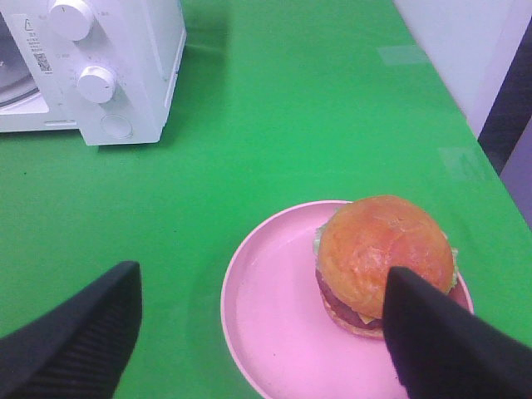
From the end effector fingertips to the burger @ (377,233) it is 8 inches.
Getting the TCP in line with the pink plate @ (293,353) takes 1 inch to the right and 7 inches down.
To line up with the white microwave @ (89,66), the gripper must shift left.
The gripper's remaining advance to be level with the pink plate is 7 inches.
